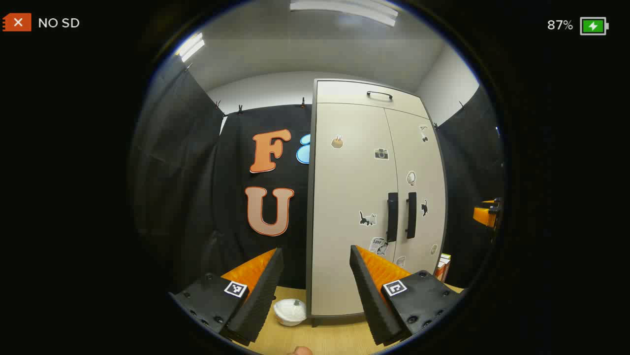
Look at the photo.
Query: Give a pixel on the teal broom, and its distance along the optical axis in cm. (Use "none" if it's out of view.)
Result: none
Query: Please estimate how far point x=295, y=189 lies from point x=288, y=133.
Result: 52.4cm
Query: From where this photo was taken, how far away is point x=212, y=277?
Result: 6.8cm
